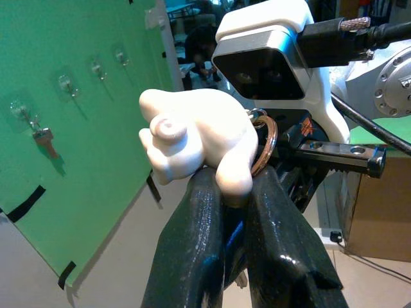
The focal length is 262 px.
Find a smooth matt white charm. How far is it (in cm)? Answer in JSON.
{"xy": [200, 137], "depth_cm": 9.4}
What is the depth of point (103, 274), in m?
0.54
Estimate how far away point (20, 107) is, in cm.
36.6
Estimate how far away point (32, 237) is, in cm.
38.7
